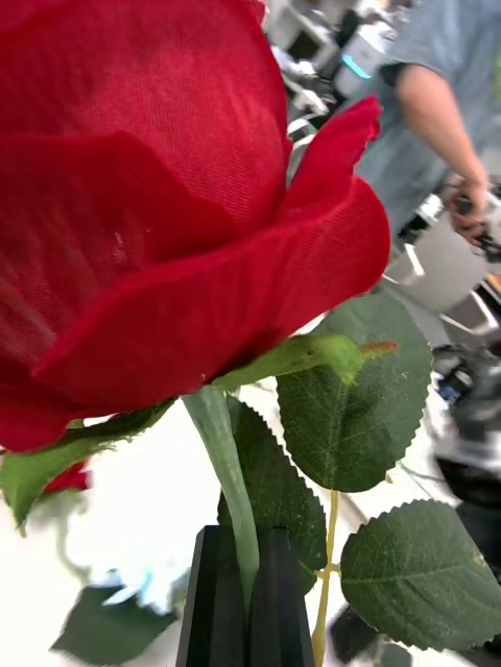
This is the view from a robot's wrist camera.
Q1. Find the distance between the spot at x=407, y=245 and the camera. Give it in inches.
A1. About 73.1 in.

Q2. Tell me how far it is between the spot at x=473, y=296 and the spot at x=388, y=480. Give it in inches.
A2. About 69.8 in.

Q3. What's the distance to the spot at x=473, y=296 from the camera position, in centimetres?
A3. About 213.7 cm.

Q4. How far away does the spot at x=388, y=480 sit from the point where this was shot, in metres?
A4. About 0.703 m.

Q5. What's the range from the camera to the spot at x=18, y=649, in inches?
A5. About 12.9 in.

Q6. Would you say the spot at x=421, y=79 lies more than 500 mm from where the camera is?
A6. Yes.

